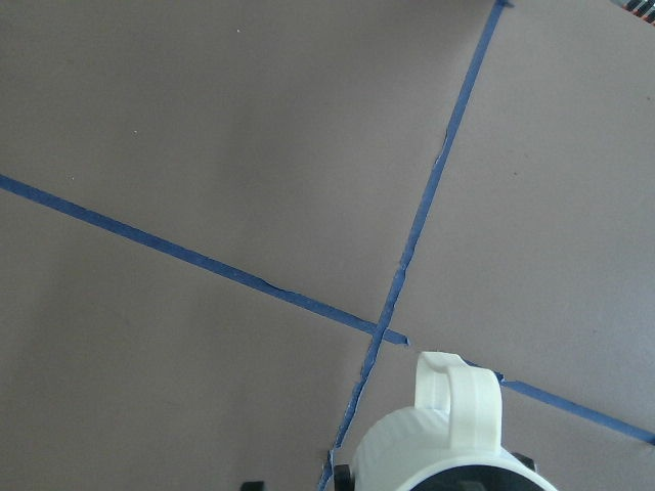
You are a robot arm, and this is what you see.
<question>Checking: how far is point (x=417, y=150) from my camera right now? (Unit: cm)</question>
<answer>about 43.5 centimeters</answer>
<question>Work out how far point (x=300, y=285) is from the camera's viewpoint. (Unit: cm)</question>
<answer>about 40.8 centimeters</answer>
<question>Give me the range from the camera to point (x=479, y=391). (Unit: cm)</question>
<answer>about 20.7 centimeters</answer>
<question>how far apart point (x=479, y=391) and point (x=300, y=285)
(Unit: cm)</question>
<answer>about 22.2 centimeters</answer>
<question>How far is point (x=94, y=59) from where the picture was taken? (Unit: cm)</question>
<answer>about 38.7 centimeters</answer>
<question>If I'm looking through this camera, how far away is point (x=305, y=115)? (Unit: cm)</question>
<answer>about 41.8 centimeters</answer>
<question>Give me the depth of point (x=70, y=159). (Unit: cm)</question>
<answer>about 38.0 centimeters</answer>
